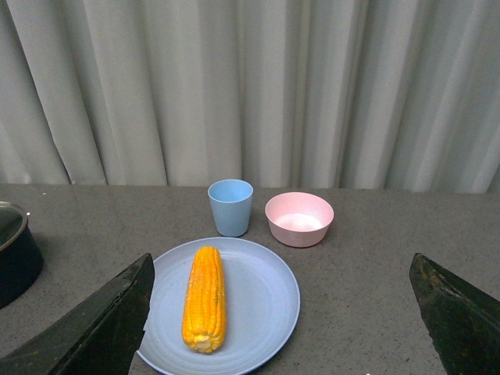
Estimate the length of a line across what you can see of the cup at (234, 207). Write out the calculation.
Physical size ≈ 6.5 cm
Edges: (211, 207), (250, 207)
Size in the image = 250 − 211 = 39 px
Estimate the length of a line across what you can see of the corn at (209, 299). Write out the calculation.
Physical size ≈ 4.9 cm
Edges: (185, 297), (225, 301)
Size in the image = √((225 − 185)² + (301 − 297)²) = 40 px
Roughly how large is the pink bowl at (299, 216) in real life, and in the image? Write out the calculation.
Physical size ≈ 11.2 cm
Edges: (268, 219), (332, 219)
Size in the image = 332 − 268 = 64 px
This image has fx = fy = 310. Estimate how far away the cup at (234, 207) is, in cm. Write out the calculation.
Depth = focal length × physical size / size in the image = 310 × 6.5 / 39 = 51.7 cm
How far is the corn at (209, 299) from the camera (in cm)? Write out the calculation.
Depth = focal length × physical size / size in the image = 310 × 4.9 / 40 = 38.0 cm
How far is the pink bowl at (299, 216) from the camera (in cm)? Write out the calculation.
Depth = focal length × physical size / size in the image = 310 × 11.2 / 64 = 54.2 cm
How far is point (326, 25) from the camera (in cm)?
56.1
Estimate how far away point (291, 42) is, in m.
0.561
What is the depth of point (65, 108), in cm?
61.2
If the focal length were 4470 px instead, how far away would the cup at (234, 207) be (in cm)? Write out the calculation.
Depth = focal length × physical size / size in the image = 4470 × 6.5 / 39 = 745.0 cm
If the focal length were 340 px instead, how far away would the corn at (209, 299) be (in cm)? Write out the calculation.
Depth = focal length × physical size / size in the image = 340 × 4.9 / 40 = 41.7 cm
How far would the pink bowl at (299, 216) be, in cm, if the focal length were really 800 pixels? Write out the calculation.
Depth = focal length × physical size / size in the image = 800 × 11.2 / 64 = 140.0 cm
